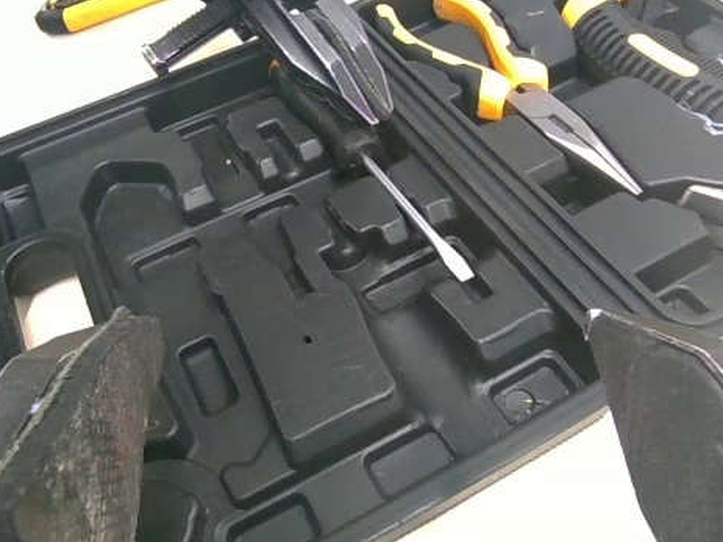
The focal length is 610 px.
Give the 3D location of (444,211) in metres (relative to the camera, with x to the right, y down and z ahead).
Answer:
(0.030, -0.022, 0.233)

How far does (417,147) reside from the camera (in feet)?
0.81

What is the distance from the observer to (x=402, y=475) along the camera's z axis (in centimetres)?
17.7

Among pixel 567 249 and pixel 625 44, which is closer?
pixel 567 249

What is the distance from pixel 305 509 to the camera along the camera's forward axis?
0.17 metres

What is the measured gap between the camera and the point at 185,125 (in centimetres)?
28.1

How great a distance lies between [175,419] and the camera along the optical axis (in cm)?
18.7

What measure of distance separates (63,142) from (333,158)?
122 mm

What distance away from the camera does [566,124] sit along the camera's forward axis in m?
0.25

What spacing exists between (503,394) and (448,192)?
0.08 meters

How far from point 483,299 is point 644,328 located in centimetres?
12.3

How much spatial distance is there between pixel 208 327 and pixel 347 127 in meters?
0.10

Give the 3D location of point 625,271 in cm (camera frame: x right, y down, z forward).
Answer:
(8.5, 0.0, 20.2)

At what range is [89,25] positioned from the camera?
357 millimetres

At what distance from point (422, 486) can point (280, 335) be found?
0.227ft

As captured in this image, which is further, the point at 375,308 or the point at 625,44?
the point at 625,44

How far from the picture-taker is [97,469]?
0.07m

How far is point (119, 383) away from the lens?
0.08 m

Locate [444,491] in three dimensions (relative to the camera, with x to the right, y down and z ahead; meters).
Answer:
(0.022, 0.059, 0.163)

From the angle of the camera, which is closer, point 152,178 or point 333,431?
point 333,431

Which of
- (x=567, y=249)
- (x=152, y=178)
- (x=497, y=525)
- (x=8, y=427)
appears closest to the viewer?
(x=8, y=427)

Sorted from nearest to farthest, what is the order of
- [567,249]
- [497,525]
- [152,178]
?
[497,525], [567,249], [152,178]

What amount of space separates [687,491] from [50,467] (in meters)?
0.07
